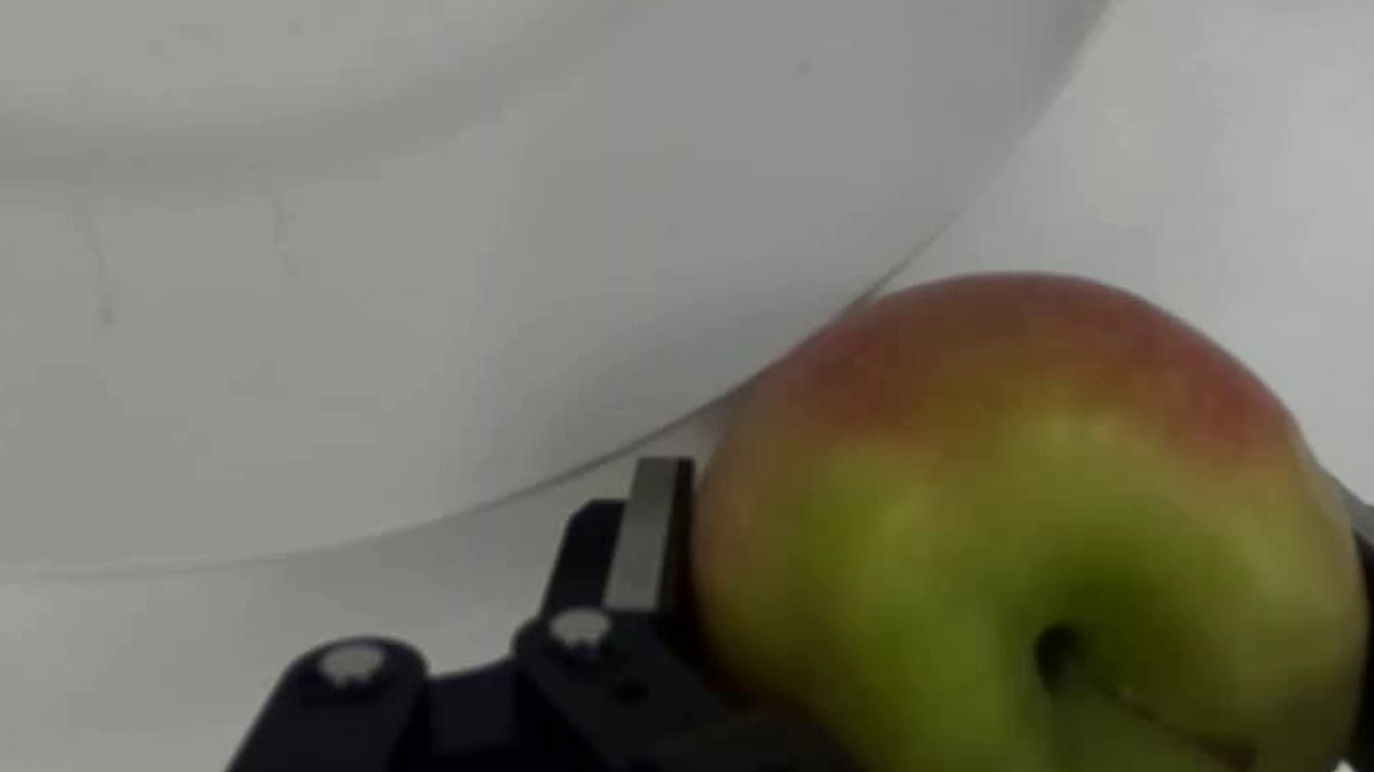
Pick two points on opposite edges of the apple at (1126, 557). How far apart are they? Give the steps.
Actual span ≈ 6.2 cm
Edges: (696, 521), (1360, 577)
Span in the image = √((1360 - 696)² + (577 - 521)²) = 666 px
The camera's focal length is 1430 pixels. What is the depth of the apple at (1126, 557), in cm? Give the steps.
Depth = focal length × actual span / span in the image = 1430 × 6.2 / 666 = 13.3 cm
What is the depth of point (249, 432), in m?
0.178
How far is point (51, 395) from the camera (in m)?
0.173
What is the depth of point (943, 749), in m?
0.125
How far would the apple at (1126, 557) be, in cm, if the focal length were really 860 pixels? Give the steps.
Depth = focal length × actual span / span in the image = 860 × 6.2 / 666 = 8.0 cm
